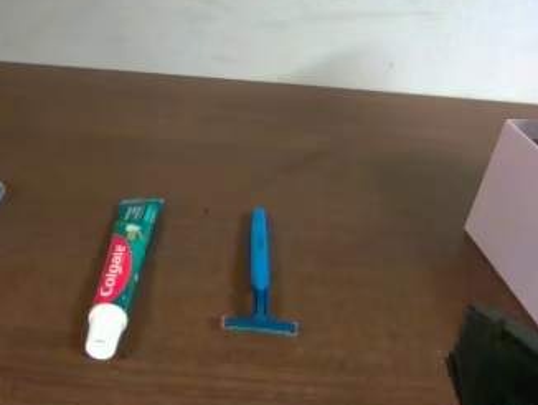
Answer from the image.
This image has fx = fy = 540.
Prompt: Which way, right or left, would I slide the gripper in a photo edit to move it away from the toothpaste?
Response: right

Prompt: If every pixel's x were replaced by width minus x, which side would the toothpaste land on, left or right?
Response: right

